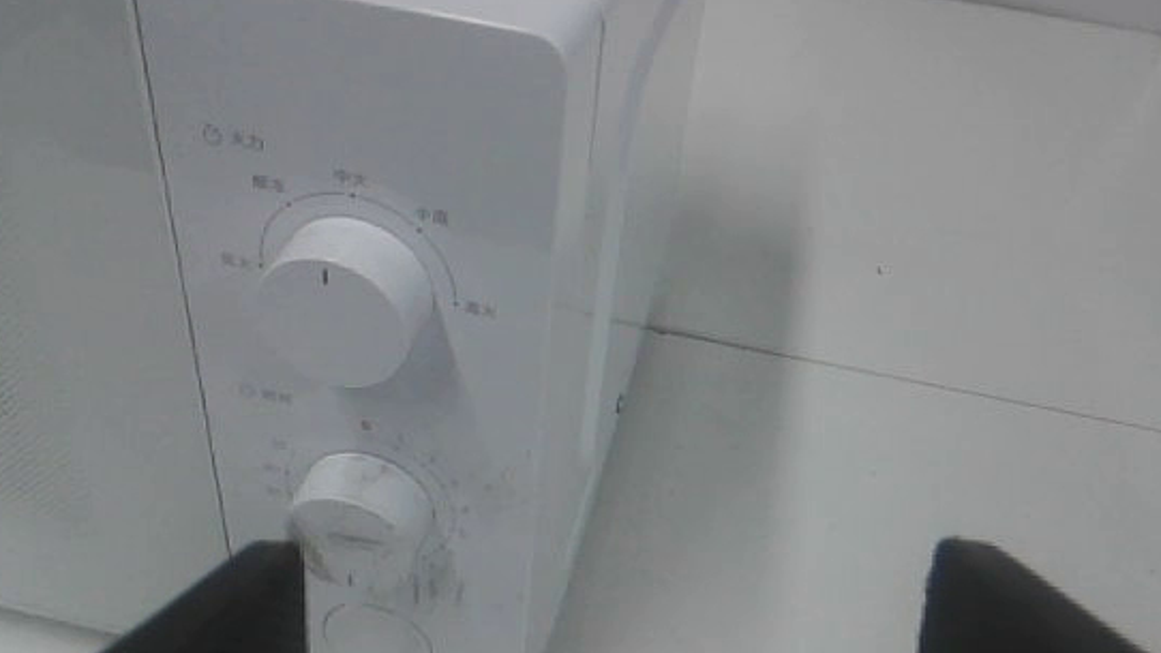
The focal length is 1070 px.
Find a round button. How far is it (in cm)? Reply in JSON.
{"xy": [345, 294], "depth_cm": 23.9}
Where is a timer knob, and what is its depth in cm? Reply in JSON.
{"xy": [358, 510], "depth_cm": 27.9}
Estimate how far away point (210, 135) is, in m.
0.240
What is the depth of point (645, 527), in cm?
45.2
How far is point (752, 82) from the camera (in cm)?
83.4
